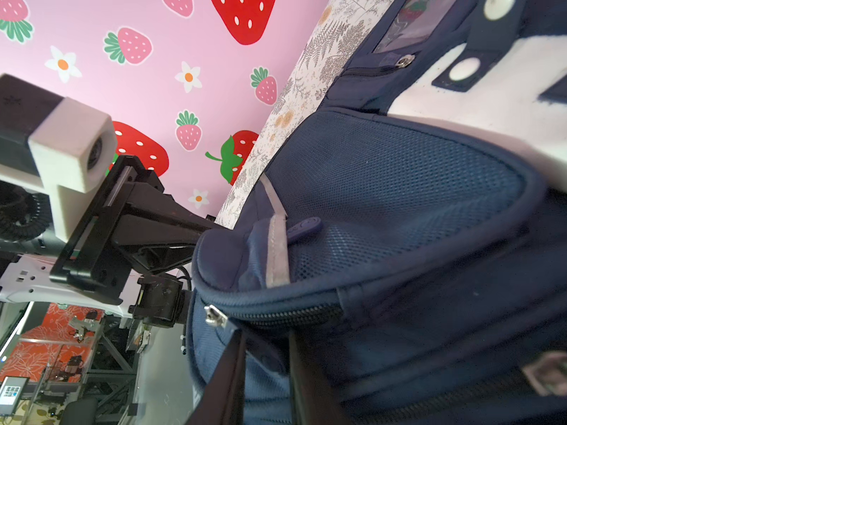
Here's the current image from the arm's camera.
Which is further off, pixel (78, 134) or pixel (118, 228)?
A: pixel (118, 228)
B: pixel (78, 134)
A
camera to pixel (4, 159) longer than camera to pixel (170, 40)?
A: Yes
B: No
B
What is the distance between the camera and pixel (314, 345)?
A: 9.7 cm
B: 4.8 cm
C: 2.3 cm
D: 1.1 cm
A
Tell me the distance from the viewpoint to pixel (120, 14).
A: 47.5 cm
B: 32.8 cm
A
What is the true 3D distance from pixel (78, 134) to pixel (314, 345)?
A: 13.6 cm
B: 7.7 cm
A
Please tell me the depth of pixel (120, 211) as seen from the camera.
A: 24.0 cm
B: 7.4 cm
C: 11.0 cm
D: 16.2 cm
D
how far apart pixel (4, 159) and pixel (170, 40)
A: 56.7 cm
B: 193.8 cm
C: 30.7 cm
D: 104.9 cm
A
